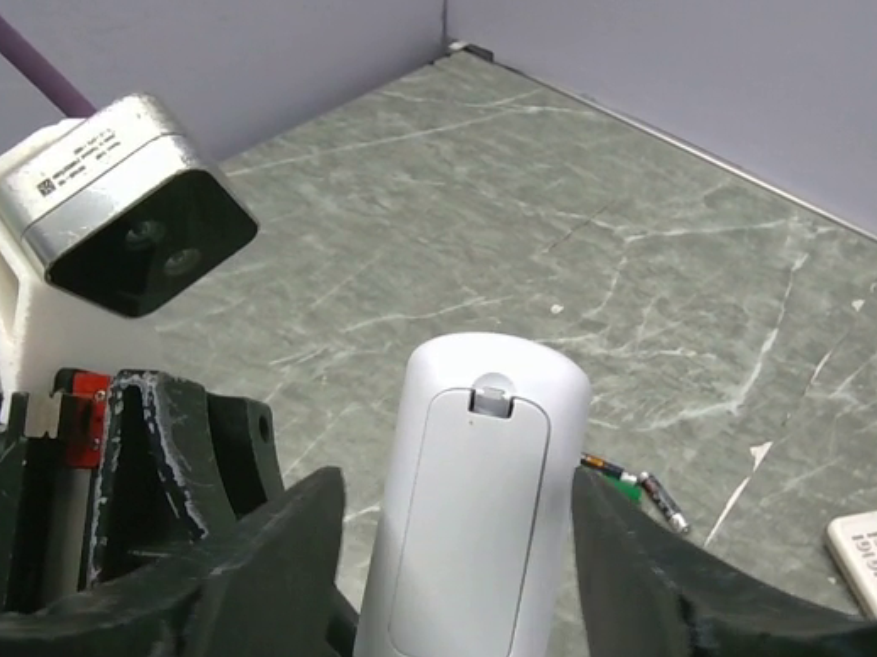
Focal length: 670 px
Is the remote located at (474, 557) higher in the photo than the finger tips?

no

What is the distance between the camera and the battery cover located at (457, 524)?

about 5.9 inches

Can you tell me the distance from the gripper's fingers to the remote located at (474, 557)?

about 0.7 inches

